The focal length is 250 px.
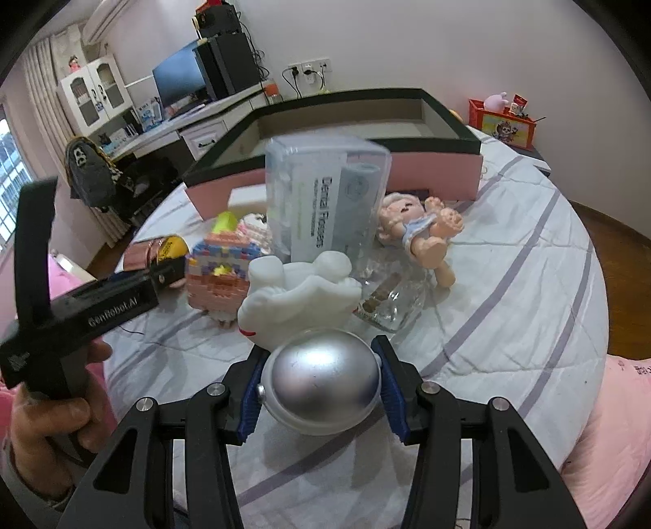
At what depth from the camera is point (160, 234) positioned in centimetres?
25.6

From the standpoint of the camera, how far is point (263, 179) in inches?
8.07

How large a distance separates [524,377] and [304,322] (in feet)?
0.409

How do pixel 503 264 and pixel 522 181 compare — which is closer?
pixel 503 264

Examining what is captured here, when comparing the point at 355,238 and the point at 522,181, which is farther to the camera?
the point at 522,181

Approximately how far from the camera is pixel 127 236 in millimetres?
1814

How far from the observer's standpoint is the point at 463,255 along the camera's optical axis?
0.513 feet

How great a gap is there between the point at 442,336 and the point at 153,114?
241.6 cm

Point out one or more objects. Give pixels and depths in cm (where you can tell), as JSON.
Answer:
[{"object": "doll", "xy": [423, 232], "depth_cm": 13.2}, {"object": "glass bottle", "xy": [391, 301]}, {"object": "clear dental floss box", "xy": [326, 200]}]

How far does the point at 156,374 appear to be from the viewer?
14.3cm

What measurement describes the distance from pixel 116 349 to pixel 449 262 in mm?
284

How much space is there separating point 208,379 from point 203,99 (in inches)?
65.10

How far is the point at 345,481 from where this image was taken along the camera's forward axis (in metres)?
0.090

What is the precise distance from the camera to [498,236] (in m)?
0.159

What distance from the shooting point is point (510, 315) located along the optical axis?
121mm

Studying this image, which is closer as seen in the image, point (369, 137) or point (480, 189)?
point (480, 189)

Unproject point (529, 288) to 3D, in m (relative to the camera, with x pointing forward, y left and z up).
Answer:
(0.127, -0.142, -0.007)

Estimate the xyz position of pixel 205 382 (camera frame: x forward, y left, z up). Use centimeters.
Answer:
(13.5, 7.2, -6.5)
